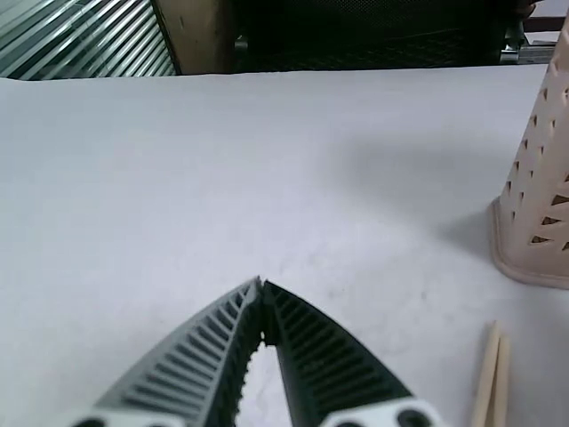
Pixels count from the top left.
(1) The basket at (x=537, y=177) to pixel (x=405, y=72), how far in meters? Answer in JSON.
Solution: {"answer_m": 0.258}
(2) Along the viewing direction, how far away is pixel (x=86, y=264) in meters? Answer in JSON.
Solution: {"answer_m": 0.314}
(3) Need depth of the basket at (x=537, y=177) from the camera. In meters, please. Answer in JSON.
Solution: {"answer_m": 0.210}
(4) Is it pixel (x=333, y=282) or pixel (x=342, y=114) that's farther from the camera? Answer in JSON.
Solution: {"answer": "pixel (x=342, y=114)"}
(5) Is the separation between pixel (x=51, y=181) and the camera under 0.8 m? Answer in JSON.
Solution: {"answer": true}
(6) What's the additional depth of pixel (x=429, y=167) compared with pixel (x=473, y=282) in meters? Answer in JSON.
Solution: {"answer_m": 0.076}
(7) Pixel (x=405, y=72) is how far from the camera in meters? Answer in JSON.
Solution: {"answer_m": 0.431}
